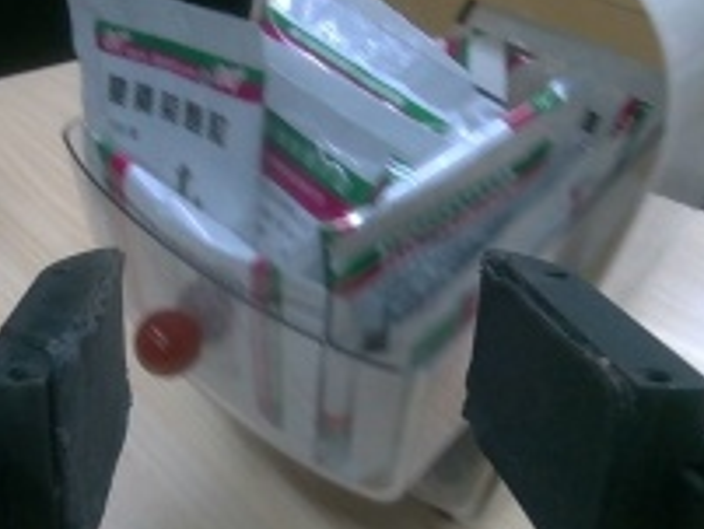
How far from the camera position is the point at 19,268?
371 millimetres

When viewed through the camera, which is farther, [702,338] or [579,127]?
[702,338]

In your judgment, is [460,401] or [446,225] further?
[460,401]

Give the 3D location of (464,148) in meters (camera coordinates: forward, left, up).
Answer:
(0.152, -0.021, 0.022)

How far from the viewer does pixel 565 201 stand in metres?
0.182

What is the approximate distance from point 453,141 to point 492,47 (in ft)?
0.237

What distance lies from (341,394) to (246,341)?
2.5 cm

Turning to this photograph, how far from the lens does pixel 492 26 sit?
0.260m

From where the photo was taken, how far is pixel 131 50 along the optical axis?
0.174m

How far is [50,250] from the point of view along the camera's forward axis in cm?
38.7

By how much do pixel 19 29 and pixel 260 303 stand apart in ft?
2.921

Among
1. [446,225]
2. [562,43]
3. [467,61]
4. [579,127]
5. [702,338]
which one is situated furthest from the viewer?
[702,338]

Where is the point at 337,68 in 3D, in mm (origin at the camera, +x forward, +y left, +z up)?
(186, 4, 48)

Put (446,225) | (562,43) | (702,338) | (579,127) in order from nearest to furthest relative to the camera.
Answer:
(446,225) < (579,127) < (562,43) < (702,338)

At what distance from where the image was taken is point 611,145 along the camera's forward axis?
19.0cm

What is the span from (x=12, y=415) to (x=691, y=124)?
183 mm

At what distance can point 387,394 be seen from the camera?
6.40 inches

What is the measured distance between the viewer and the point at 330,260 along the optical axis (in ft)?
0.456

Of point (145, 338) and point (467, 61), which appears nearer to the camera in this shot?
point (145, 338)

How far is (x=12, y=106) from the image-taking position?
1.639 ft

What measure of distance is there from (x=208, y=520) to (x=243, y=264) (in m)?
0.159

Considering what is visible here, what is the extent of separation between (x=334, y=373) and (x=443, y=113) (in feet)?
0.222

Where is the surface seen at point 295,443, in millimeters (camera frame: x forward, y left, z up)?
(191, 15, -44)
